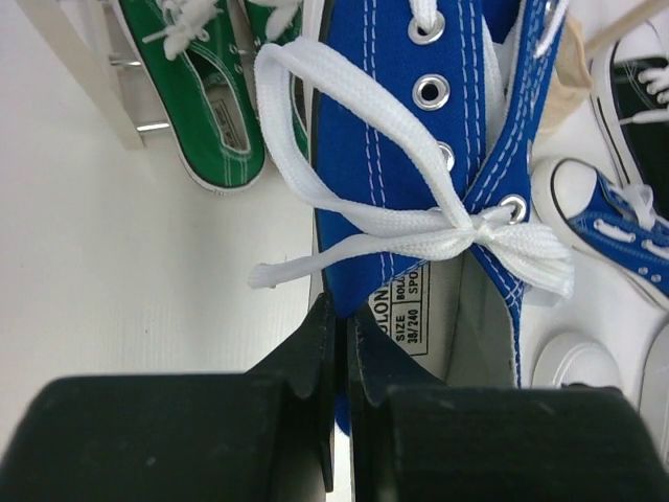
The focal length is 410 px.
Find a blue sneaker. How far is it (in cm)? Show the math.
Pixel: (609, 222)
Edge pixels: (591, 254), (638, 185)
Size in pixels = sqrt((638 - 591)^2 + (254 - 185)^2) = 83 px
True size ≈ 8.8 cm
Depth = focal length * true size / size in pixels = 410 * 8.8 / 83 = 43.5 cm
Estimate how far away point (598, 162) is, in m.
0.49
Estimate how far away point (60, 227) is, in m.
0.34
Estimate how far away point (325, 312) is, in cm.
12.0
